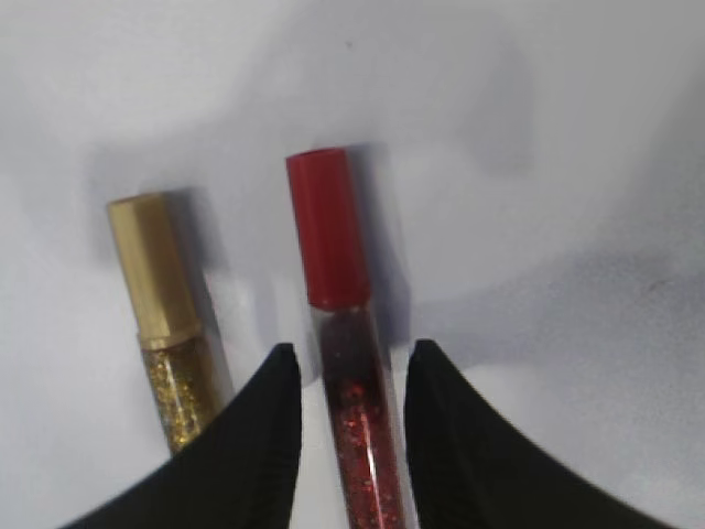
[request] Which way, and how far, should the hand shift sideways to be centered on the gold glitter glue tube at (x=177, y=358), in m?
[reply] left: 0.04 metres
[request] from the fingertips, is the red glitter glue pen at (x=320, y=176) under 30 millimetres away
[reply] no
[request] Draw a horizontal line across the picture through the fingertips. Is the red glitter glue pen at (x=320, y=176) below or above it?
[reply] above
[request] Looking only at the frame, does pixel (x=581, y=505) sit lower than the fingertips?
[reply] yes
